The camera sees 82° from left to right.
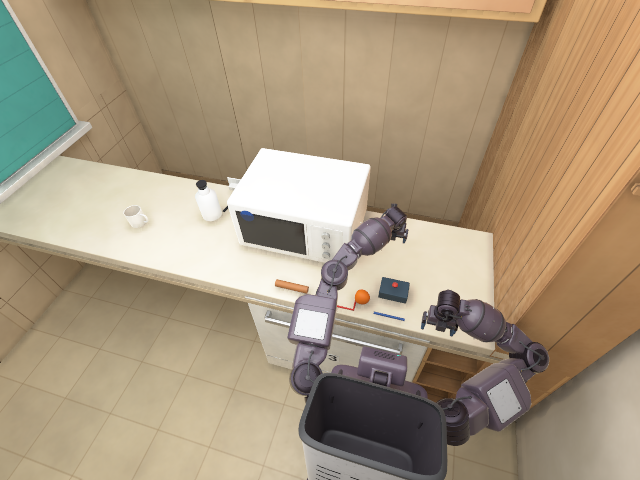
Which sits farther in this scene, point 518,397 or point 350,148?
point 350,148

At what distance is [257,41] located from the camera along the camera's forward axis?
2.464 meters

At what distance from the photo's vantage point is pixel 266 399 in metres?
2.295

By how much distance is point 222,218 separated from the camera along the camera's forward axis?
2076 mm

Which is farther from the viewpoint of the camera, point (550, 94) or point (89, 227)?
point (89, 227)

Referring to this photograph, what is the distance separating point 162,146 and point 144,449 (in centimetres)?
254.5

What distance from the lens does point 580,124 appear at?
114.7 centimetres

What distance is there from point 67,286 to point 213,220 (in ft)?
5.588

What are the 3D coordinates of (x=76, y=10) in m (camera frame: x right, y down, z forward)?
(-1.687, -1.590, 2.539)

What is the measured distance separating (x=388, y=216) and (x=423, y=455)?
81.6 centimetres

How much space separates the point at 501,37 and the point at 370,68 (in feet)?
2.509

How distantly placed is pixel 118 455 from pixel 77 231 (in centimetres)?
130.8

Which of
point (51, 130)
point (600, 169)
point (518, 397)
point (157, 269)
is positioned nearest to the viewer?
point (600, 169)

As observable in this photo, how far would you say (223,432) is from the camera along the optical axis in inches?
85.81

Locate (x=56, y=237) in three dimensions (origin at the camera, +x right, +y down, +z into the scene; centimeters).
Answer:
(-145.1, -1.4, 201.8)

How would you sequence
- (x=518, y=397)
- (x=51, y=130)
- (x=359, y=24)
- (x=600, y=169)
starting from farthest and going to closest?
(x=51, y=130)
(x=359, y=24)
(x=518, y=397)
(x=600, y=169)

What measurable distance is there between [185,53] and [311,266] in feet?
6.428

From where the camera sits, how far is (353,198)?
168.7 centimetres

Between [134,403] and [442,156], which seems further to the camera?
[442,156]

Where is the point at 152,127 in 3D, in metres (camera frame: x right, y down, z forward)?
(-1.522, -1.022, 3.331)

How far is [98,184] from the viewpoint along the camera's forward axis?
7.550 ft

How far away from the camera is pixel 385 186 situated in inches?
121.36

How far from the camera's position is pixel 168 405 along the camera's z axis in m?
2.289
